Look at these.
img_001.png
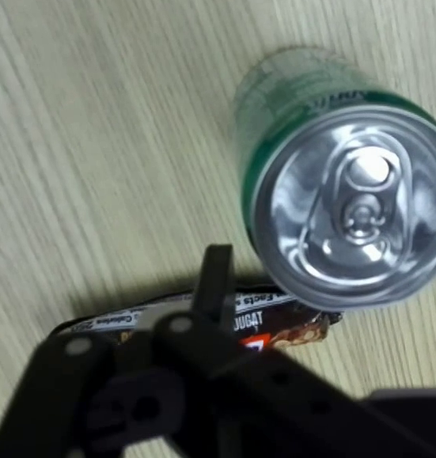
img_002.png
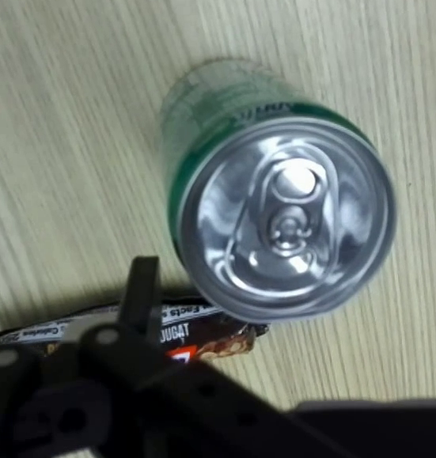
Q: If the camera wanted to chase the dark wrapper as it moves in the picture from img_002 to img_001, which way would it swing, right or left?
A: right
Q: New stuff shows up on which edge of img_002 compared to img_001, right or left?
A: right
